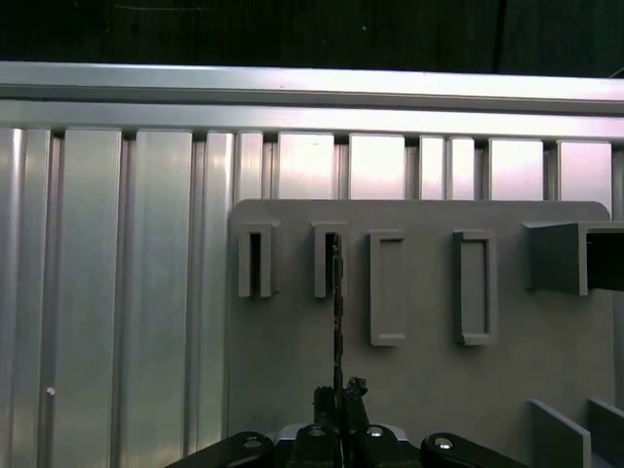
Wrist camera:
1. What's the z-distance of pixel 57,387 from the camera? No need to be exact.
Its depth is about 0.21 m.
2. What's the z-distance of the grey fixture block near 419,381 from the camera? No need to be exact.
Its depth is about 0.21 m.
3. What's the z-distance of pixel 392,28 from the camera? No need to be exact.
Its depth is about 1.02 m.
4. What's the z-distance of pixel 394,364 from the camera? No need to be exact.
Its depth is about 0.21 m.
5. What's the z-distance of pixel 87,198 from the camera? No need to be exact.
Its depth is about 0.21 m.
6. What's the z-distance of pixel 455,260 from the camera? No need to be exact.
Its depth is about 0.20 m.
